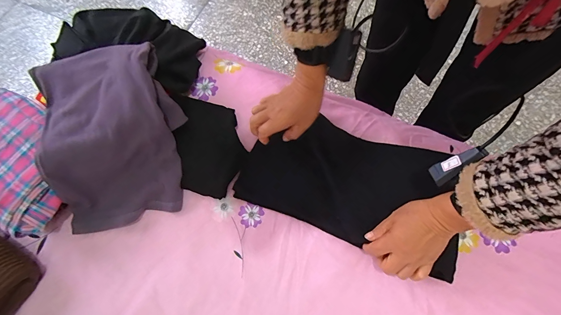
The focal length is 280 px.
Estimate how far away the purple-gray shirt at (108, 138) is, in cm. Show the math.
Edges: (108, 46), (108, 229)
True size: about 33.6 cm
Size in pixels = 229 - 46 = 183 px
Depth = focal length * true size / size in pixels = 280 * 33.6 / 183 = 51.4 cm
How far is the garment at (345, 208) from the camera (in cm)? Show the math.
Edges: (240, 167), (457, 255)
True size: about 41.8 cm
Size in pixels = sqrt((457 - 240)^2 + (255 - 167)^2) = 234 px
Depth = focal length * true size / size in pixels = 280 * 41.8 / 234 = 50.0 cm
